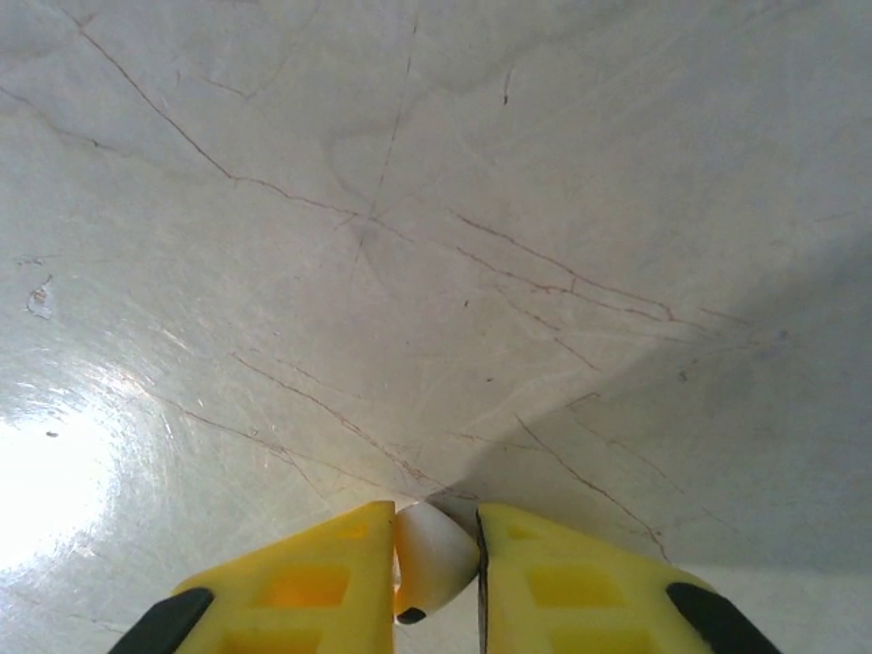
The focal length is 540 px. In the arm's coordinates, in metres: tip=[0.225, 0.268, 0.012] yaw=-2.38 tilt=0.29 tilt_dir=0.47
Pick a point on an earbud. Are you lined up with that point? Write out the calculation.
Earbud: pixel (433, 570)
Going straight down, the gripper lands at: (438, 530)
Error right in the picture ≈ 0.001 m
Error up in the picture ≈ -0.001 m
Picture right, in the arm's axes = (cos(yaw), sin(yaw)) = (cos(-2.38), sin(-2.38)) = (-0.724, -0.690)
Picture up, in the arm's axes = (-sin(yaw), cos(yaw)) = (0.690, -0.724)
Move = error right × picture right + error up × picture up = 0.001 × (-0.724, -0.690) + (-0.001) × (0.690, -0.724) = (-0.001, 0.000) m
New position = tip + move = (0.225, 0.268) + (-0.001, 0.000) = (0.224, 0.268) m
Length of the move = √((-0.001)² + 0.000²) = 0.001 m
Lined up (within 0.02 m)? 0.001 < 0.02, so yes
